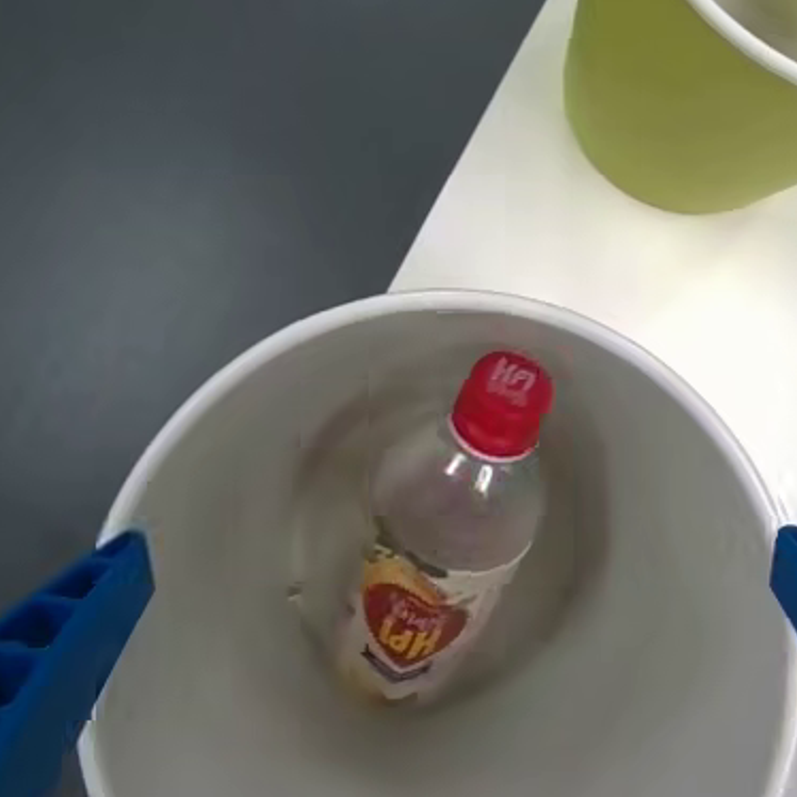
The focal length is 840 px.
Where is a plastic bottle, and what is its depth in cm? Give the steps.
Pixel: (450, 516)
Endpoints: (374, 511), (528, 543)
Apparent span = sqrt((528 - 374)^2 + (543 - 511)^2) = 157 px
Actual span ≈ 6.3 cm
Depth = focal length * actual span / apparent span = 840 * 6.3 / 157 = 33.7 cm
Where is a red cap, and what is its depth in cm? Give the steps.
Pixel: (501, 403)
Endpoints: (483, 454), (521, 355)
Apparent span = sqrt((521 - 483)^2 + (454 - 355)^2) = 106 px
Actual span ≈ 4.1 cm
Depth = focal length * actual span / apparent span = 840 * 4.1 / 106 = 32.5 cm
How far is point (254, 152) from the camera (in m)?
0.49
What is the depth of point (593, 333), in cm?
25.3
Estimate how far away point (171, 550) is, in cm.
27.0
